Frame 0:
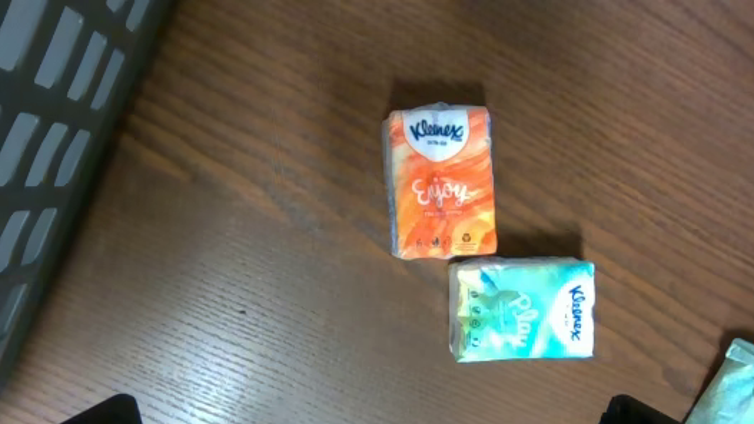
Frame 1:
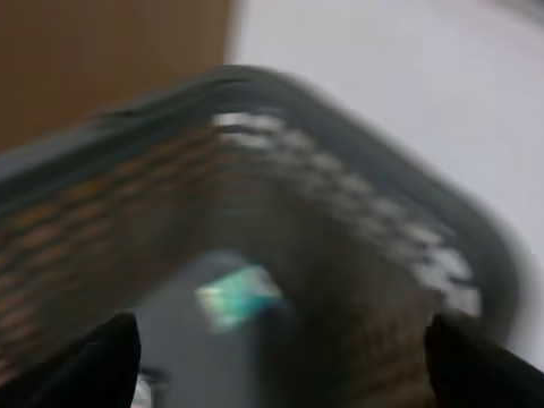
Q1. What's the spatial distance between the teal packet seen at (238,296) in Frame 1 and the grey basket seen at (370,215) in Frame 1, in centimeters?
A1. 20.1

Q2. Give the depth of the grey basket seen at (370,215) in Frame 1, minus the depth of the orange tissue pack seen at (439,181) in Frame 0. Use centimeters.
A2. 11.2

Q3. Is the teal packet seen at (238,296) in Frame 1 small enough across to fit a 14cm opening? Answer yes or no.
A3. yes

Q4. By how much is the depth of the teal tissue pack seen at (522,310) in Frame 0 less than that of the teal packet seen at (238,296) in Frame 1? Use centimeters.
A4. 21.5

